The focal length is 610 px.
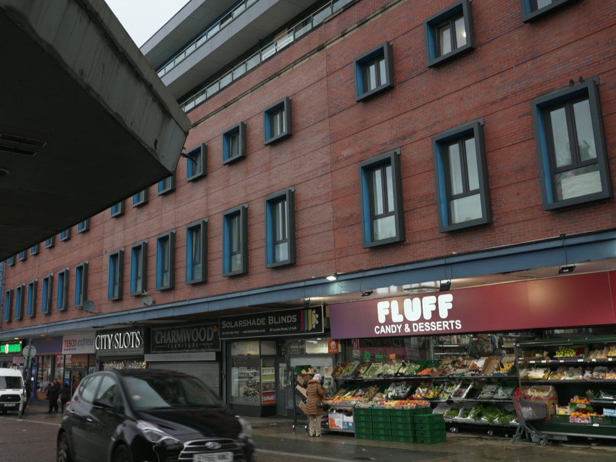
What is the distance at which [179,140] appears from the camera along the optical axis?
728cm

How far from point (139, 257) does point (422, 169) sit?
16.0m

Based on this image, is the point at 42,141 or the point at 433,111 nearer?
the point at 42,141

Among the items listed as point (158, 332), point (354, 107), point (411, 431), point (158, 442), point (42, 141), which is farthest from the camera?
point (158, 332)

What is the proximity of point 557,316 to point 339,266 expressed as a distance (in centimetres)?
607

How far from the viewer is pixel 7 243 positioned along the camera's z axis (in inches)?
415

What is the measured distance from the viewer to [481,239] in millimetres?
14220

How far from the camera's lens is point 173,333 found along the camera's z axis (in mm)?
26458

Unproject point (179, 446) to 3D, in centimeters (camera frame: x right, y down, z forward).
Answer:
(-154, 257, 726)

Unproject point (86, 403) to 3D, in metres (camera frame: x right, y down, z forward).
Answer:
(-3.41, 2.65, 9.25)

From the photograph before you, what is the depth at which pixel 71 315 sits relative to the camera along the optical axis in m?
32.8

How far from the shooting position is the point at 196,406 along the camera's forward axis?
8.57 m

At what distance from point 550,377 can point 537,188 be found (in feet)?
13.1

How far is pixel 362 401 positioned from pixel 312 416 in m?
1.40

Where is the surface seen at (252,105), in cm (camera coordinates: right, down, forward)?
(-200, -451, 2204)

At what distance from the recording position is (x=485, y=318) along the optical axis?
1468 cm

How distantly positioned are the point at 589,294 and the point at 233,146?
45.8ft

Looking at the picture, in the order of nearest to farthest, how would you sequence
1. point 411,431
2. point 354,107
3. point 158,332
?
point 411,431 < point 354,107 < point 158,332

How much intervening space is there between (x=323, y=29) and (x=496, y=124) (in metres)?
7.58

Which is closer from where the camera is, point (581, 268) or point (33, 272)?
point (581, 268)

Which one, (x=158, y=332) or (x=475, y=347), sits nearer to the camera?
(x=475, y=347)

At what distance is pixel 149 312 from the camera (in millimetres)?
24189

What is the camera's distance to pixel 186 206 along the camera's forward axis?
2451 centimetres
